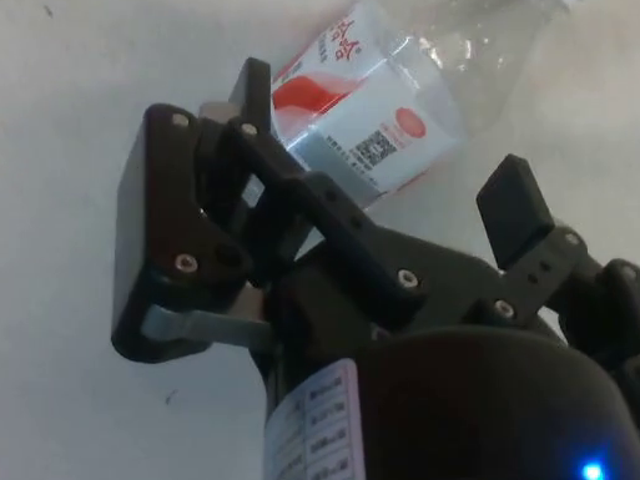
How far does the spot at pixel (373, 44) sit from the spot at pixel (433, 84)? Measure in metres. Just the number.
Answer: 0.025
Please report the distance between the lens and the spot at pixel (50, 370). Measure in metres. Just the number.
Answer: 0.451
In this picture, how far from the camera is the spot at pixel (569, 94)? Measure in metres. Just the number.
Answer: 0.333
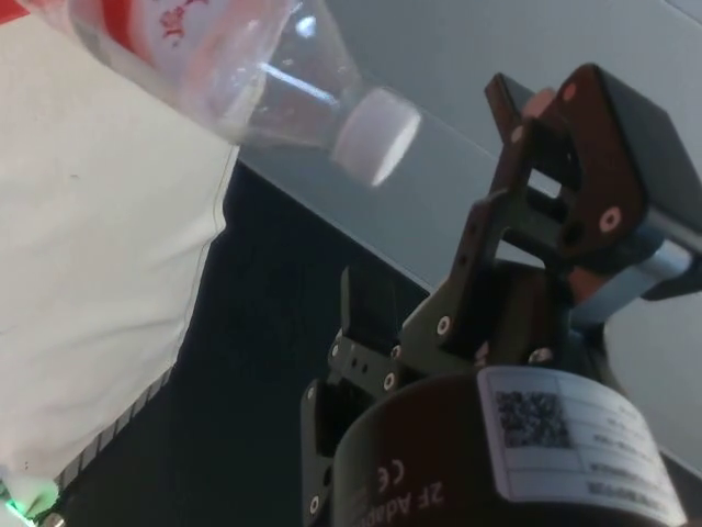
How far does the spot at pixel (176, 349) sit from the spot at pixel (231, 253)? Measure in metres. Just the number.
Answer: 0.292
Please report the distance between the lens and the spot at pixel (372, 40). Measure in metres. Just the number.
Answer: 1.187
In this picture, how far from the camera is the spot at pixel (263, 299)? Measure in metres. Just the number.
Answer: 1.327
